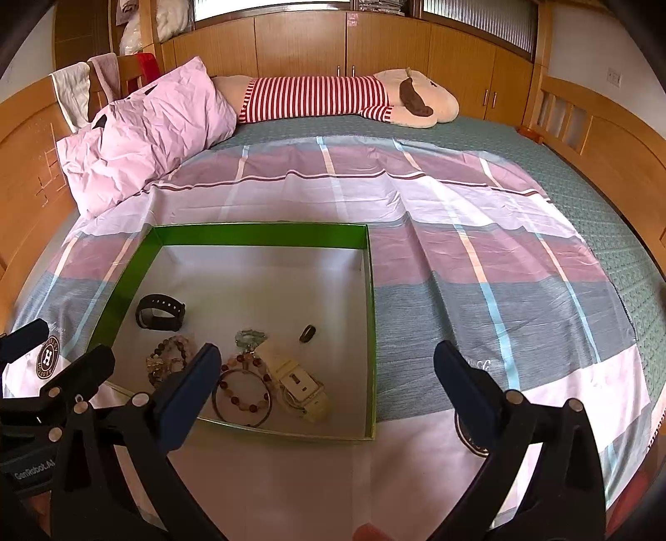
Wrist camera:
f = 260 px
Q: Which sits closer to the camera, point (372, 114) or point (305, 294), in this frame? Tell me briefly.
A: Weighing point (372, 114) against point (305, 294) for camera distance, the nearer is point (305, 294).
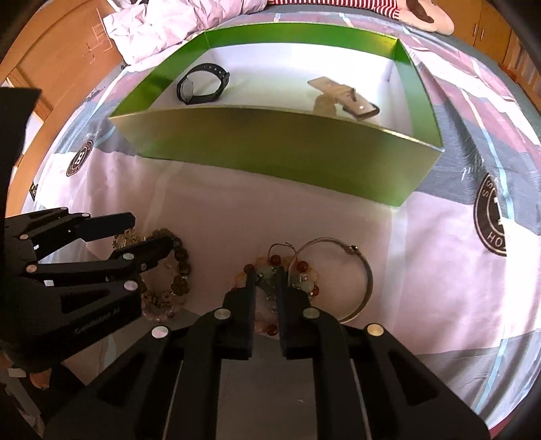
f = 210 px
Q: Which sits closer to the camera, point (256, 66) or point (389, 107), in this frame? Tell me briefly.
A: Weighing point (256, 66) against point (389, 107) for camera distance, the nearer is point (389, 107).
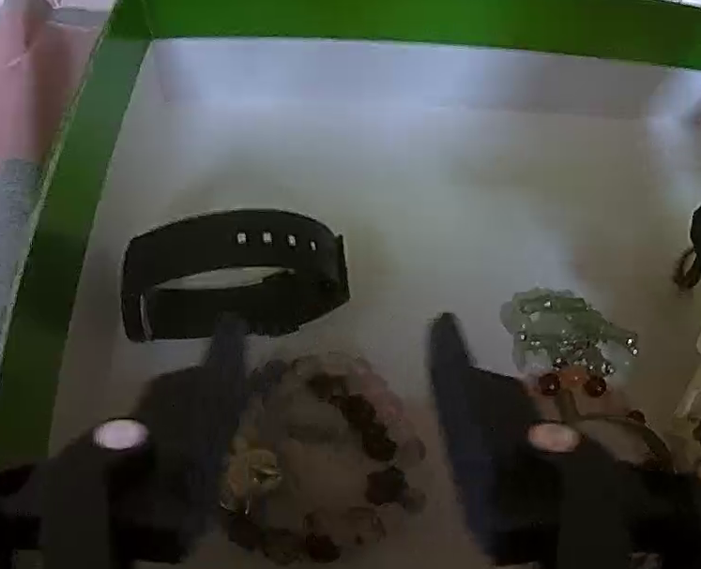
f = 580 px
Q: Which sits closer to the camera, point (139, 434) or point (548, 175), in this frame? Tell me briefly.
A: Weighing point (139, 434) against point (548, 175) for camera distance, the nearer is point (139, 434).
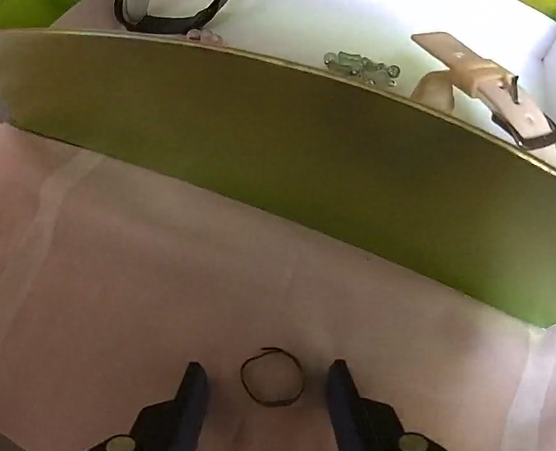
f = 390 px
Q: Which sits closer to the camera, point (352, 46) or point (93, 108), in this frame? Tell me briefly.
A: Weighing point (352, 46) against point (93, 108) for camera distance, the nearer is point (93, 108).
